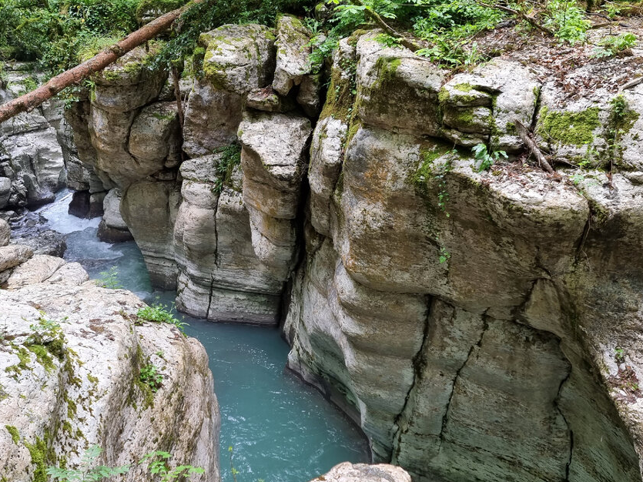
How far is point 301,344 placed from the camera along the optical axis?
36.2ft

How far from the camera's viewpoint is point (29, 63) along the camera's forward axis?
20.2 meters

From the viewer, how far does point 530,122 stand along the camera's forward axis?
5.51 meters

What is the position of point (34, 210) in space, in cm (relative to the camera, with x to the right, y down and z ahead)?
(-1201, -126, 1970)

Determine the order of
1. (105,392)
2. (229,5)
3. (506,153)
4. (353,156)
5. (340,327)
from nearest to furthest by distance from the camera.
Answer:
(105,392)
(506,153)
(353,156)
(340,327)
(229,5)

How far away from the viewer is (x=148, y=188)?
13794 millimetres

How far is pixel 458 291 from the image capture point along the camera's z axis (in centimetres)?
664

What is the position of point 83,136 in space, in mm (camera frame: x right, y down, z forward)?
(-6873, -3000, 13725)

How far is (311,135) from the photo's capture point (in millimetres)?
9442

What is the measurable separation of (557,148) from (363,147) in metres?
2.32

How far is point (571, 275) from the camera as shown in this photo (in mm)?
5562

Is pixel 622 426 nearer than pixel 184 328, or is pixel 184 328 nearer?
pixel 622 426

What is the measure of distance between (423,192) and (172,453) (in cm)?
424

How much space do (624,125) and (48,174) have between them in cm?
2178

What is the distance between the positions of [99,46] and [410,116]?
30.2ft

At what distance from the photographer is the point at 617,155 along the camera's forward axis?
507cm

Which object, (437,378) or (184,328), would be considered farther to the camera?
(184,328)

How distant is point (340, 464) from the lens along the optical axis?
185 inches

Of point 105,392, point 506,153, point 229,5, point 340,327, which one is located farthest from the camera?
point 229,5

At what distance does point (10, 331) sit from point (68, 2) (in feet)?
38.4

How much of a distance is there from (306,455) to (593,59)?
813 centimetres

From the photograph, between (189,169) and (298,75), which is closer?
(298,75)

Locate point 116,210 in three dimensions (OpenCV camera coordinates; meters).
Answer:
(-7.28, -1.07, 16.81)
